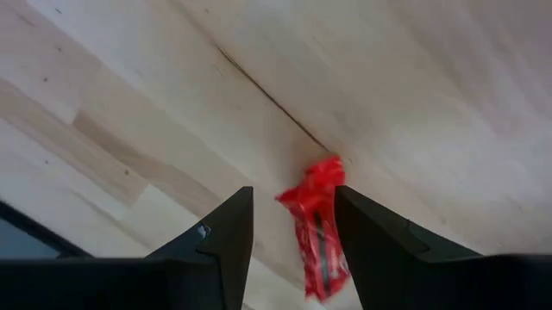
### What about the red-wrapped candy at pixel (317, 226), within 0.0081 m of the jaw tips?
no

